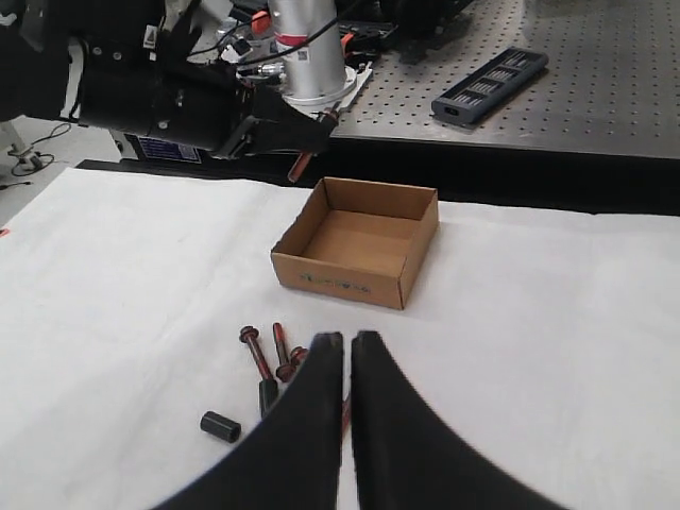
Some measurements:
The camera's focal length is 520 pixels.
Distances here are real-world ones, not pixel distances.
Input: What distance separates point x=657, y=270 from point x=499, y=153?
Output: about 215 millimetres
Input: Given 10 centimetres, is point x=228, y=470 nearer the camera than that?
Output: yes
